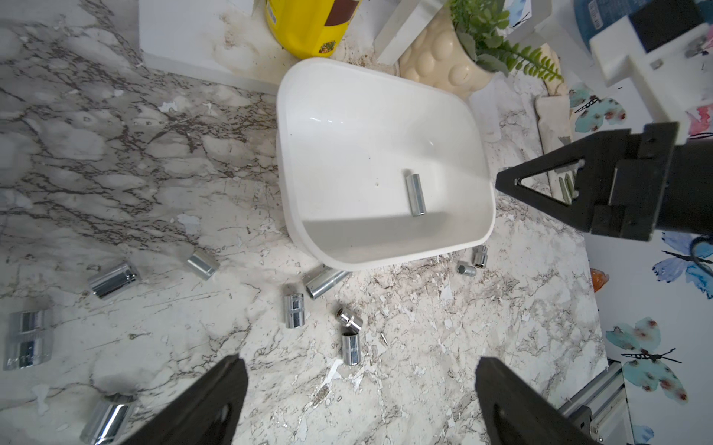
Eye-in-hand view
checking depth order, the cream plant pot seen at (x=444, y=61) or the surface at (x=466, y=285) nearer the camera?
The cream plant pot seen at (x=444, y=61) is nearer.
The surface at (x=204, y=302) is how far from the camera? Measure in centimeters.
The surface at (x=204, y=302) sits about 20cm away.
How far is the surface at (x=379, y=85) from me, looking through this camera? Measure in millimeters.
That's 241mm.
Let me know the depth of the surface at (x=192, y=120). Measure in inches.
Roughly 8in from the viewpoint.
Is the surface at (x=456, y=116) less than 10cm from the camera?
no
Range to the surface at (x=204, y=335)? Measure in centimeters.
About 19cm from the camera.
